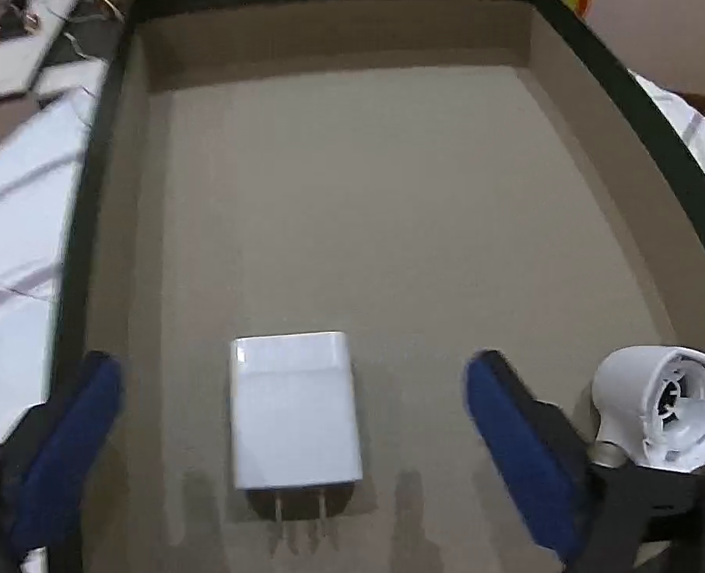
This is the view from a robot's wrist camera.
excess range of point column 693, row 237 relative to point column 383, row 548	1.0 in
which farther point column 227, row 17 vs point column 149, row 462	Point column 227, row 17
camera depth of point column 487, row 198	8.2 in
